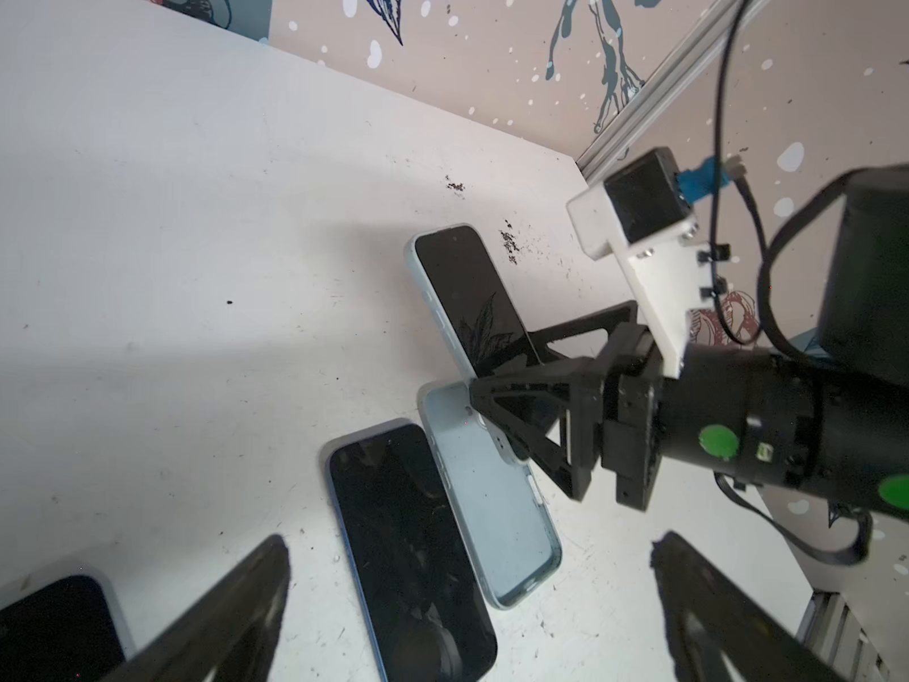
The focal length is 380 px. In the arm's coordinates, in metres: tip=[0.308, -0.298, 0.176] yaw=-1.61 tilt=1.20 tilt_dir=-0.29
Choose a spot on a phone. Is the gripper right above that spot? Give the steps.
Phone: pixel (432, 633)
Going straight down, the gripper lands at: (305, 602)
Error right in the picture ≈ 0.073 m
Error up in the picture ≈ -0.011 m
Picture right, in the arm's axes = (cos(yaw), sin(yaw)) = (cos(-1.61), sin(-1.61)) = (-0.039, -0.999)
Picture up, in the arm's axes = (-sin(yaw), cos(yaw)) = (0.999, -0.039)
Move = error right · picture right + error up · picture up = 0.073 · (-0.039, -0.999) + (-0.011) · (0.999, -0.039) = (-0.014, -0.072) m
Target = tip + move = (0.308, -0.298) + (-0.014, -0.072) = (0.294, -0.370) m
Length of the move = √((-0.014)² + (-0.072)²) = 0.073 m
Lined up (within 0.02 m)? 0.073 ≥ 0.02, so no
